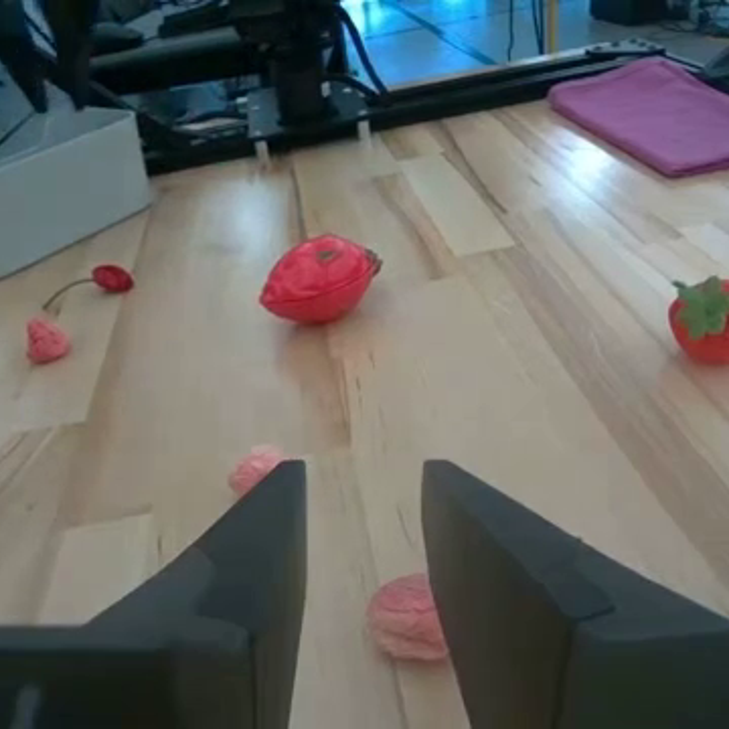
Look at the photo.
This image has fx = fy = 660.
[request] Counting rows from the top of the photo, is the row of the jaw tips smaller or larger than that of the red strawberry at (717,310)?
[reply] The row number is larger for the jaw tips.
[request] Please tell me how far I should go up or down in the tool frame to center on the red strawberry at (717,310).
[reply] It's 0.022 m down.
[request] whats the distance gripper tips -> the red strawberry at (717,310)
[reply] It measures 0.250 m.
